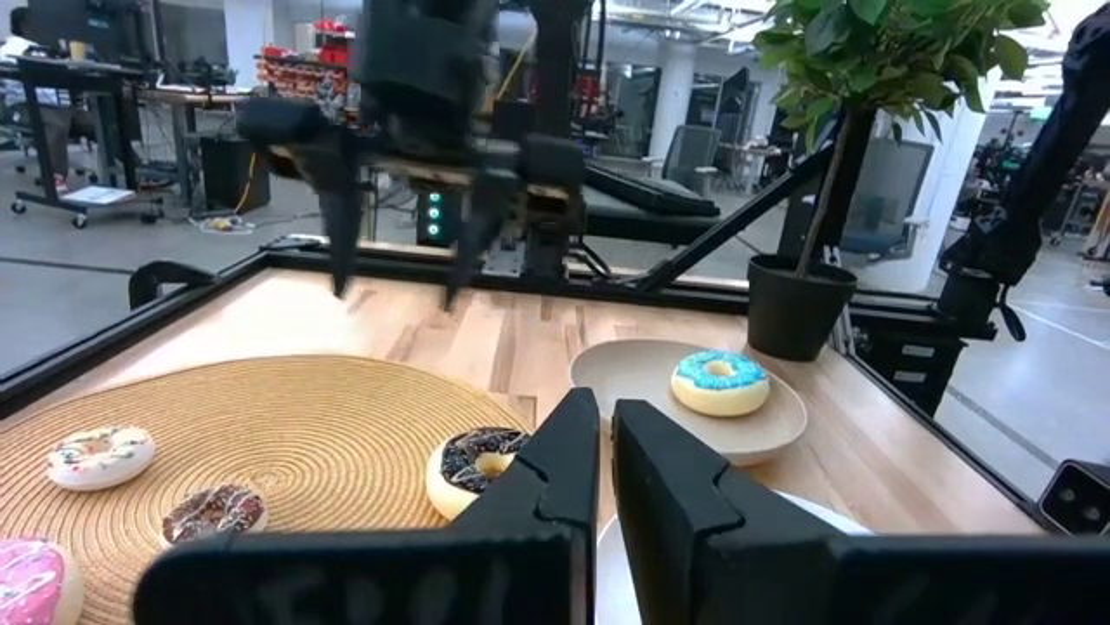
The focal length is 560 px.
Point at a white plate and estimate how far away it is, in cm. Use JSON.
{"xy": [614, 591], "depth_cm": 31.5}
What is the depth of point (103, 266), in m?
3.063
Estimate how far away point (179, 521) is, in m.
0.290
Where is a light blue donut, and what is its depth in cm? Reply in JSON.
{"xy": [750, 374], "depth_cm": 50.4}
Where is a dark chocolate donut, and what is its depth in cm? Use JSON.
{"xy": [479, 441], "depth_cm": 36.6}
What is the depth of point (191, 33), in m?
4.236
